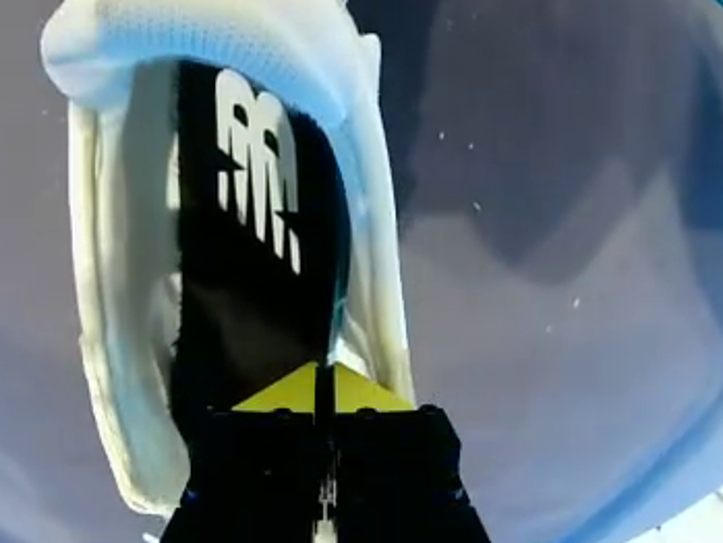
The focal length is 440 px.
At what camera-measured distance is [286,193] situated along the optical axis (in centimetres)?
11.9

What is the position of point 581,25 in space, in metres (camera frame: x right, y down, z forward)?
(0.102, -0.105, 0.155)

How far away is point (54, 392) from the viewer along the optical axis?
0.20 m

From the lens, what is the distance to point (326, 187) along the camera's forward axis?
114mm

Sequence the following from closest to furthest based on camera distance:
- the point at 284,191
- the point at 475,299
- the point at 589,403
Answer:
the point at 284,191
the point at 475,299
the point at 589,403

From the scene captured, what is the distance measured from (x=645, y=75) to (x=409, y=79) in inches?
5.09

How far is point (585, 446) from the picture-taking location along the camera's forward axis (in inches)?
11.66

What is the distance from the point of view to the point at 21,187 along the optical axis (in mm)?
147

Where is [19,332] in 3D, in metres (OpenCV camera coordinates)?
(-0.178, 0.041, 0.178)

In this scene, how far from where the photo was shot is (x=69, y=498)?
245 millimetres

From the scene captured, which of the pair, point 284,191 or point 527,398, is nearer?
point 284,191

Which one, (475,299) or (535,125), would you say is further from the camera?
(475,299)

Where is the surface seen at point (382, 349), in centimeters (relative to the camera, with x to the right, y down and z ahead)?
(0.5, 2.0, 10.9)

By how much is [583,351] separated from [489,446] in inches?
3.37

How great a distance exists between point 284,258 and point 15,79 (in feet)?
0.46

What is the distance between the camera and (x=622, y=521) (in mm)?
423

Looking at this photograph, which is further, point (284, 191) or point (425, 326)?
point (425, 326)

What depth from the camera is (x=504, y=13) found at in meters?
0.15

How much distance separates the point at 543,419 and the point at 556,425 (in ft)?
0.06

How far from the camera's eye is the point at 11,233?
15.5 cm

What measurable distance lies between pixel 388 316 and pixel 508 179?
0.11 m

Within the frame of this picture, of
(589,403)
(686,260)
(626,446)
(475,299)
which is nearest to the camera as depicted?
(475,299)

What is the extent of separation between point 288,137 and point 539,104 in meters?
0.12
